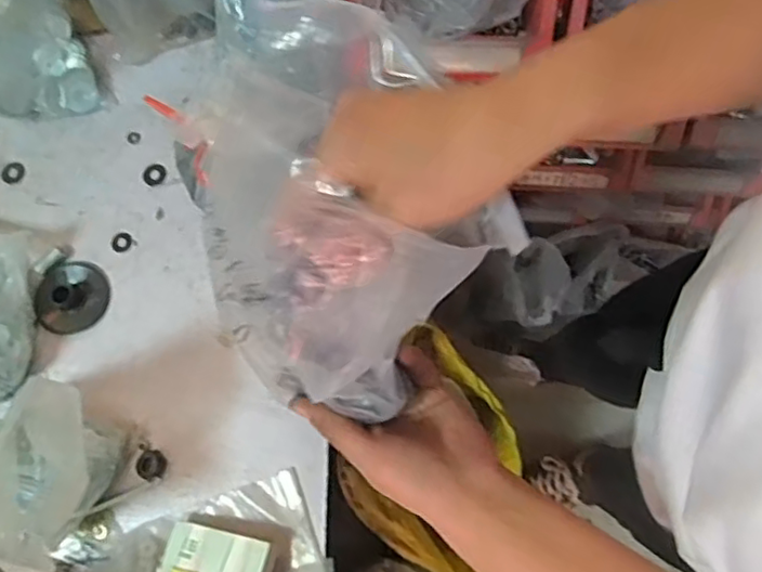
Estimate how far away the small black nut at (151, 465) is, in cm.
62.4
